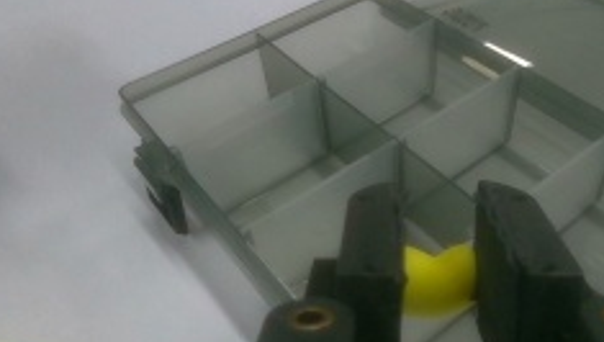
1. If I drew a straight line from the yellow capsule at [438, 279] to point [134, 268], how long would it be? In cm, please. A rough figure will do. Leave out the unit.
17
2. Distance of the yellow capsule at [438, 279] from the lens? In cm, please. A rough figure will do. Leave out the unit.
9
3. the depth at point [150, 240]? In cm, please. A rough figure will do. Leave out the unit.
24
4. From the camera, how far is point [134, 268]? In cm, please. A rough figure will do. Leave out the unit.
23
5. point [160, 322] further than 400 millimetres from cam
no
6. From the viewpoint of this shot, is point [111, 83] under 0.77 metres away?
yes
